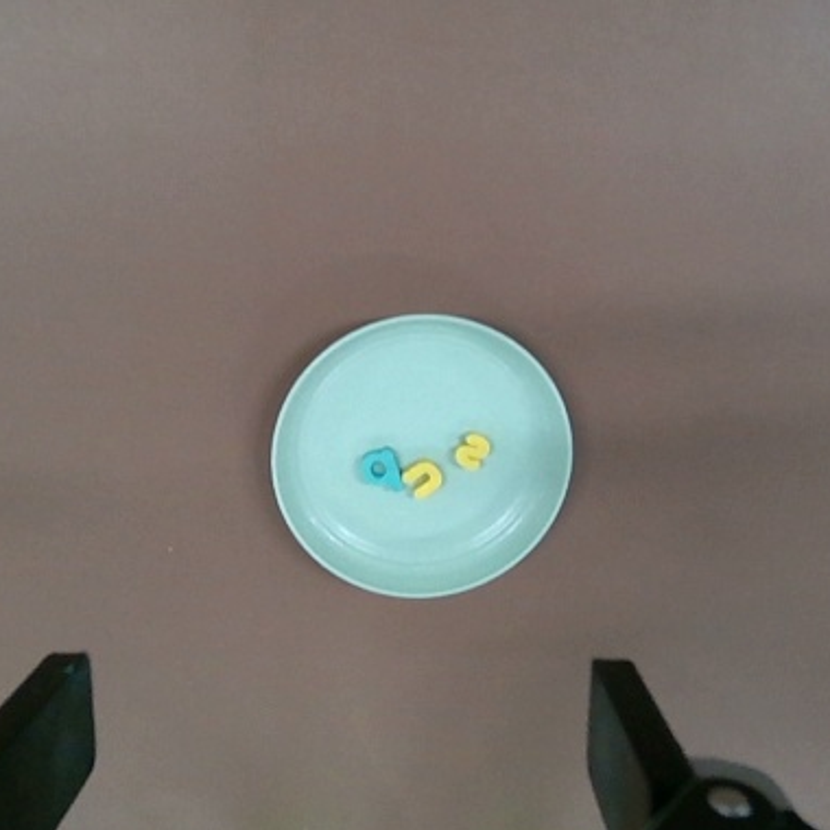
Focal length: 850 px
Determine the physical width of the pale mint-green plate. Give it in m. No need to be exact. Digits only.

0.20

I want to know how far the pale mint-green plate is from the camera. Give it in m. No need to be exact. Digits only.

0.56

